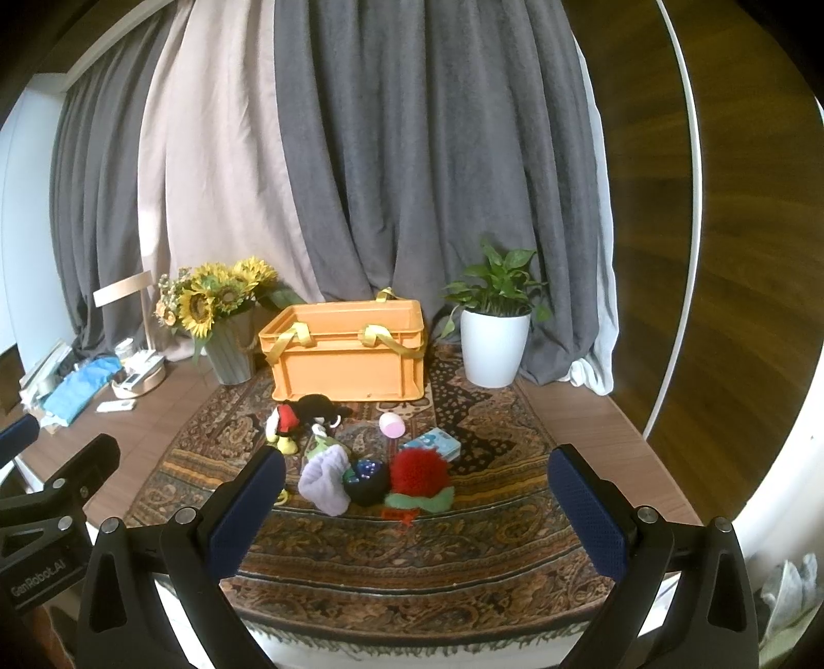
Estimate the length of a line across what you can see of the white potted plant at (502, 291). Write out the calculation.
True span ≈ 25.9 cm
Edge pixels: (463, 361), (527, 249)
Apparent span = sqrt((527 - 463)^2 + (361 - 249)^2) = 129 px
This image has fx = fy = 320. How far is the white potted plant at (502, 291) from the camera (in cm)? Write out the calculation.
Depth = focal length * true span / apparent span = 320 * 25.9 / 129 = 64.2 cm
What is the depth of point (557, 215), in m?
0.492
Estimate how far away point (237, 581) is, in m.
0.239
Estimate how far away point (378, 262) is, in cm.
68.8
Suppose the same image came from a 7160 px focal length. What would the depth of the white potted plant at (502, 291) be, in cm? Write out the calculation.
Depth = focal length * true span / apparent span = 7160 * 25.9 / 129 = 1437.6 cm
